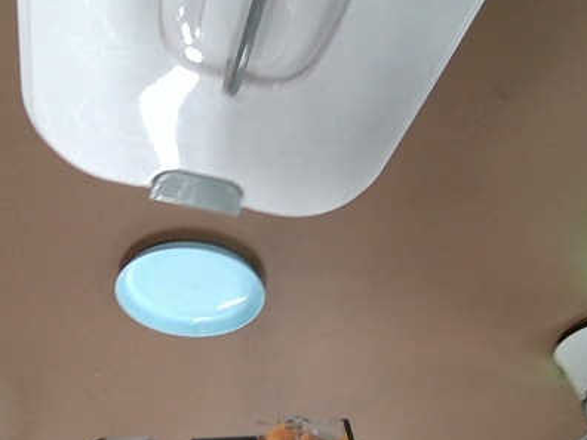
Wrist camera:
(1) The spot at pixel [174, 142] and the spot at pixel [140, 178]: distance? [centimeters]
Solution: 4.1 centimeters.
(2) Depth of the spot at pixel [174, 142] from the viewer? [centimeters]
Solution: 37.6 centimeters.
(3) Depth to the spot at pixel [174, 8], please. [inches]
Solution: 12.4 inches.
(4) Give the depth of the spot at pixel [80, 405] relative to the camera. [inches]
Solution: 38.5 inches.
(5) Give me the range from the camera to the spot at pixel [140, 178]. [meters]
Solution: 0.397 meters.
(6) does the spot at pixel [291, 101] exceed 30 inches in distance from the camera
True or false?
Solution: False.
